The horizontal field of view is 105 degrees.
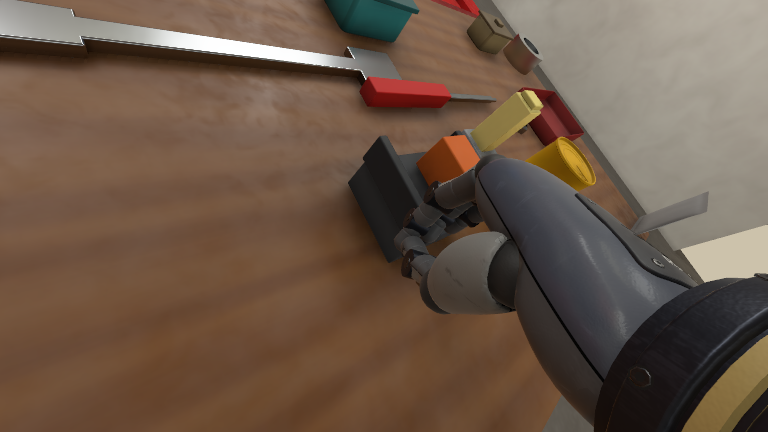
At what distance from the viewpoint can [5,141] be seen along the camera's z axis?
190 millimetres

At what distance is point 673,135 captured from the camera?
3853 mm

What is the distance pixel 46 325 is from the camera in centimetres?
16.4

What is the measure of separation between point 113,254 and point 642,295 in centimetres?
26.7

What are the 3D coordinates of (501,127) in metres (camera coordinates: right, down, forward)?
(0.167, -0.126, 0.419)

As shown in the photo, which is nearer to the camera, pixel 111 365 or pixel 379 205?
pixel 111 365

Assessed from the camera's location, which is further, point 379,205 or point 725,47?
point 725,47

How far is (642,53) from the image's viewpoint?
12.765ft

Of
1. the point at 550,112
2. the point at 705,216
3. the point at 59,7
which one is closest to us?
the point at 59,7

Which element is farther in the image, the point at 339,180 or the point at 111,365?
the point at 339,180

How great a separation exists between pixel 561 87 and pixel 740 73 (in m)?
1.845

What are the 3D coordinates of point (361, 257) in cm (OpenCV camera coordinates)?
(-2.2, 4.1, 29.2)

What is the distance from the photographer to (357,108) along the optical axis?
39.3 cm

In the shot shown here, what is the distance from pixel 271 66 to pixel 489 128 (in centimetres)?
30.2

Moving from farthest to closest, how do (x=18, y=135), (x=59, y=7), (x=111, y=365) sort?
(x=59, y=7) > (x=18, y=135) > (x=111, y=365)

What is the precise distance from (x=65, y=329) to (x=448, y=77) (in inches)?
24.58

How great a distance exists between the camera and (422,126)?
458 millimetres

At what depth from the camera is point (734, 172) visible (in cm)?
354.8

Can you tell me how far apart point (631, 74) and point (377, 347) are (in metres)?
5.449

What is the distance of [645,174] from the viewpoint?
414.2 cm

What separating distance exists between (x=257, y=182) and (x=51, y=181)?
12.8cm

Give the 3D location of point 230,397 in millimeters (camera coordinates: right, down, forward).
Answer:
(-100, 118, 192)

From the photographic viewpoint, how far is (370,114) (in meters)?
0.402
